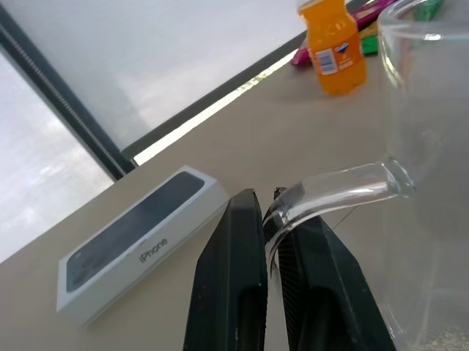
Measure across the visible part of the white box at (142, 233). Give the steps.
Actual span ≈ 17.5 cm
Edge pixels: (56, 307), (210, 177)
Span in the image = sqrt((210 - 56)^2 + (307 - 177)^2) = 202 px
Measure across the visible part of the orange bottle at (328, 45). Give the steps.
Actual span ≈ 5.7 cm
Edge pixels: (309, 50), (359, 38)
Span in the image = sqrt((359 - 309)^2 + (50 - 38)^2) = 51 px
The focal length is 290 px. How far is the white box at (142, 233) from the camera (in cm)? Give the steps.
Depth = focal length * actual span / span in the image = 290 * 17.5 / 202 = 25.1 cm
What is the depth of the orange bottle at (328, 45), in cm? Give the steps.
Depth = focal length * actual span / span in the image = 290 * 5.7 / 51 = 32.4 cm
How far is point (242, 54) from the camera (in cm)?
70.8
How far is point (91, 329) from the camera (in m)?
0.246
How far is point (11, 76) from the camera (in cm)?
57.3
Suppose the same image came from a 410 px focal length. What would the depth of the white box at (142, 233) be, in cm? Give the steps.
Depth = focal length * actual span / span in the image = 410 * 17.5 / 202 = 35.5 cm
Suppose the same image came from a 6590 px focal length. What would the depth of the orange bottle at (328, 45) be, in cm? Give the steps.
Depth = focal length * actual span / span in the image = 6590 * 5.7 / 51 = 736.5 cm
